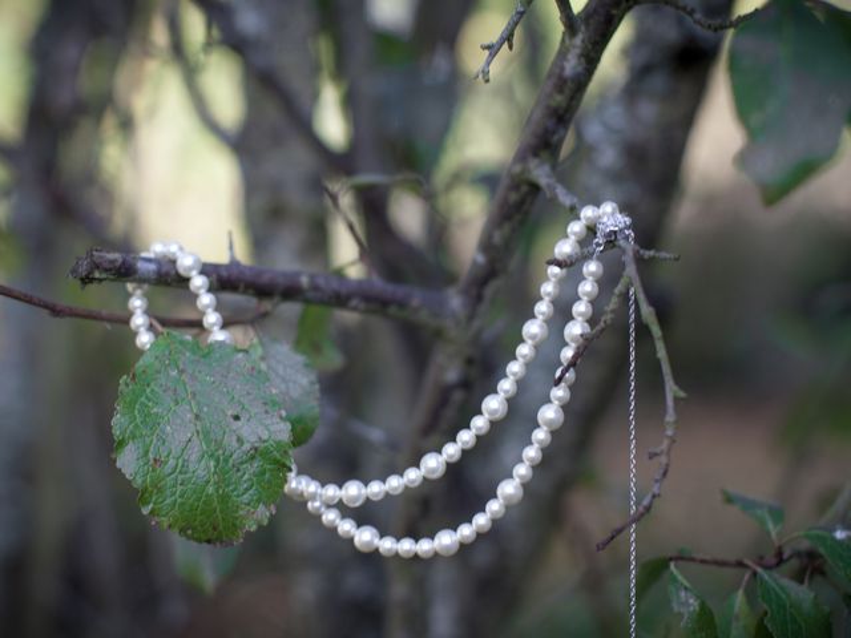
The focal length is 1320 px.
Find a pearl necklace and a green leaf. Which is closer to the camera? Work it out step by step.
Pearl necklace: at (463, 437), depth ≈ 45.1 cm
Green leaf: at (202, 439), depth ≈ 40.0 cm
Comparison: 40.0 < 45.1
Closer: green leaf
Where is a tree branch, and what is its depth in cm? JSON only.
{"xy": [278, 286], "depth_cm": 44.2}
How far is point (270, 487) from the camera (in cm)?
40.1
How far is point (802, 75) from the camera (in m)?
0.472
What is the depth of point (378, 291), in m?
0.463
